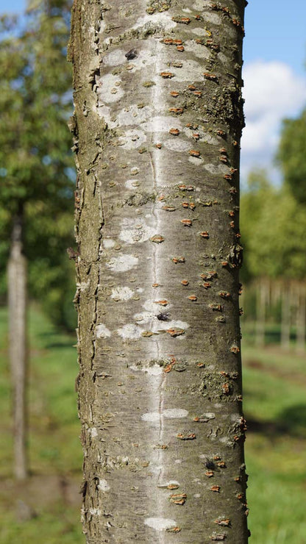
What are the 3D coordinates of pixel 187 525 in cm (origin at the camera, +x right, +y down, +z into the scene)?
(9, 66, 154)

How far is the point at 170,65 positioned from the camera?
1633 mm

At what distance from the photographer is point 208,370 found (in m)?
1.59

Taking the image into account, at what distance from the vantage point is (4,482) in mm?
7535

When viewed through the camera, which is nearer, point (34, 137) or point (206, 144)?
point (206, 144)

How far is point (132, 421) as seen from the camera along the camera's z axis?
1578 millimetres

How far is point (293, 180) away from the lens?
21.5 meters

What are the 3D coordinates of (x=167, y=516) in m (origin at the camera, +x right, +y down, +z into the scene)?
(0.04, 0.64, 1.54)

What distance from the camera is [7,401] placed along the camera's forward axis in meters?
13.2

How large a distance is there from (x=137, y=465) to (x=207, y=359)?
0.34m

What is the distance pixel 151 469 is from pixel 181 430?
0.42ft

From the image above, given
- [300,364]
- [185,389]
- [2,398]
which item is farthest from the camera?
[300,364]

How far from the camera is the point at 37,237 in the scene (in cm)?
905

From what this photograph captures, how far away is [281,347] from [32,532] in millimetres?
22586

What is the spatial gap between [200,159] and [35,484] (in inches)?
263

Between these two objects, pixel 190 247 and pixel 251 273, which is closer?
pixel 190 247

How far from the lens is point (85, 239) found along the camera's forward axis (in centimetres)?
173

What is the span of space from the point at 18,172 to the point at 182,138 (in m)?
6.10

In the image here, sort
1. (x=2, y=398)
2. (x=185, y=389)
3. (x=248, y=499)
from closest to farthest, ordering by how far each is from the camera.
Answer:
1. (x=185, y=389)
2. (x=248, y=499)
3. (x=2, y=398)

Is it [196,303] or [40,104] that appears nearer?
[196,303]

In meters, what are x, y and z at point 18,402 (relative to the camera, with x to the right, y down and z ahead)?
(-1.74, 1.68, 7.58)

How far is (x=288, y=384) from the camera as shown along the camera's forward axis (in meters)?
17.4

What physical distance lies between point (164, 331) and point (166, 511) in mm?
468
